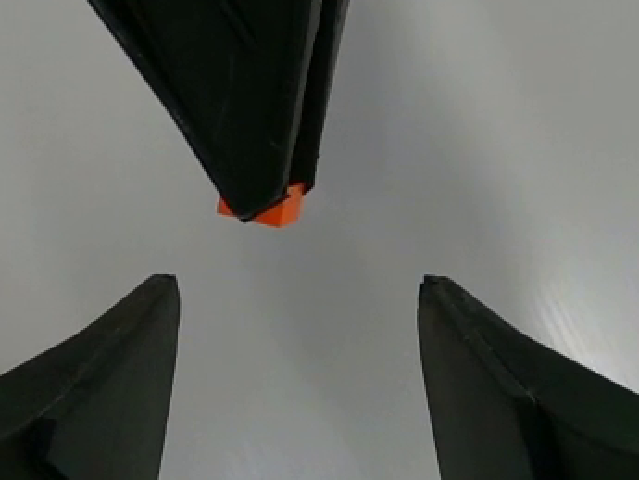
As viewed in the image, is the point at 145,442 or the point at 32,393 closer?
the point at 32,393

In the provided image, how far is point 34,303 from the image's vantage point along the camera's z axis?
0.413 m

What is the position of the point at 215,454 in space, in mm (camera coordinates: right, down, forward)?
(-54, 111, 385)

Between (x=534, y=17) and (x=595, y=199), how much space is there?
96mm

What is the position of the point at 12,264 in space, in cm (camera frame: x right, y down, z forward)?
(-17.7, 1.4, 41.7)

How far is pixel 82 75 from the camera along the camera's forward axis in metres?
0.415

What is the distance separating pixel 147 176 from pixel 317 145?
0.246 meters

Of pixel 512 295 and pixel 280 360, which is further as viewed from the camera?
pixel 280 360

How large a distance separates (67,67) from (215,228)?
0.134 meters

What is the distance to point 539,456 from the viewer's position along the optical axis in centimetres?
7.7

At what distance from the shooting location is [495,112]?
1.188 ft

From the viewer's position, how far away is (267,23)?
0.153m

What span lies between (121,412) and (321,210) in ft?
0.914

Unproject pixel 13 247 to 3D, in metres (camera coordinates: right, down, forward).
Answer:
(-0.176, 0.004, 0.418)

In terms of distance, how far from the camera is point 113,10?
15.1 centimetres

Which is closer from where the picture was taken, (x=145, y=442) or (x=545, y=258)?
(x=145, y=442)

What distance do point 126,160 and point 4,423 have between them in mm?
341

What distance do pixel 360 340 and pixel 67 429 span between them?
295 mm

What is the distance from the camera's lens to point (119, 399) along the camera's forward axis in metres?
0.104

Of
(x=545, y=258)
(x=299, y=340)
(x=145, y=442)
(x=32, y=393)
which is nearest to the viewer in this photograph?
(x=32, y=393)

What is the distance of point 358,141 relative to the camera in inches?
14.82

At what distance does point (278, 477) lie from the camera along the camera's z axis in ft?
1.235

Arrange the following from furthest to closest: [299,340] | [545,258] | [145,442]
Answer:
[299,340] > [545,258] > [145,442]
